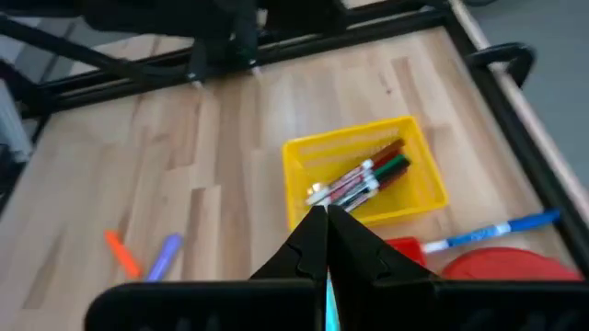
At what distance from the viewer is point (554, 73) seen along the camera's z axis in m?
1.359

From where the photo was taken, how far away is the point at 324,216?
9.3cm

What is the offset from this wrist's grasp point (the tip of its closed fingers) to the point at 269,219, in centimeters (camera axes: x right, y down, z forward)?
(-4.9, 4.8, 25.5)

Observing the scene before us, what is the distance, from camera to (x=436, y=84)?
0.421 meters

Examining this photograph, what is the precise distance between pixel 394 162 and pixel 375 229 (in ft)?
0.263

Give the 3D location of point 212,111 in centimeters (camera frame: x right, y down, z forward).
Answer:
(-14.4, -8.6, 48.1)

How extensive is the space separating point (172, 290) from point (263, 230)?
0.332m

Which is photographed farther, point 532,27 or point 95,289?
point 532,27

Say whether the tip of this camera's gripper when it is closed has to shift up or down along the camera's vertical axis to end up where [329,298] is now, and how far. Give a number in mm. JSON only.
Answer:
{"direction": "down", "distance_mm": 106}

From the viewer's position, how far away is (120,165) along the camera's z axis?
0.460 m

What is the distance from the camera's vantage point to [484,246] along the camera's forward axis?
302 millimetres

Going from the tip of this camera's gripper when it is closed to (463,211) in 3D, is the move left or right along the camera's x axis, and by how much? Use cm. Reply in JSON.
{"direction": "right", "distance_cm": 16.7}

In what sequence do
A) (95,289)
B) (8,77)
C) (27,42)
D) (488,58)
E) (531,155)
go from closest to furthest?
(531,155), (95,289), (488,58), (27,42), (8,77)

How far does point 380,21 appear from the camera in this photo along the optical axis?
1.631 feet

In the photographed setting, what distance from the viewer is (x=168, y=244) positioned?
14.05 inches

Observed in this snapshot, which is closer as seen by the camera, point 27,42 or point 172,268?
point 172,268

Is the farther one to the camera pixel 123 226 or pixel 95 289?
pixel 123 226

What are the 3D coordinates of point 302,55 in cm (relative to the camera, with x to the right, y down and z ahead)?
(0.2, -18.5, 50.5)

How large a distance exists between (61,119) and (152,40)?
0.233 meters

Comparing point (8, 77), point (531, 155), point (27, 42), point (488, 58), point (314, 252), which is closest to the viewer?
point (314, 252)

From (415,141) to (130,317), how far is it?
32.8 cm

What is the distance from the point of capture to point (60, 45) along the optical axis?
1.487ft

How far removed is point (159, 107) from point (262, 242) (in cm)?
32.0

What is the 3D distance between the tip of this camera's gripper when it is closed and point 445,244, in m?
0.251

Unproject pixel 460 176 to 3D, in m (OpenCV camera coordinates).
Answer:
(0.186, 0.013, 0.345)

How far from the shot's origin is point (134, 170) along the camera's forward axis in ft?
1.472

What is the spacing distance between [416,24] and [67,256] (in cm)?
61.4
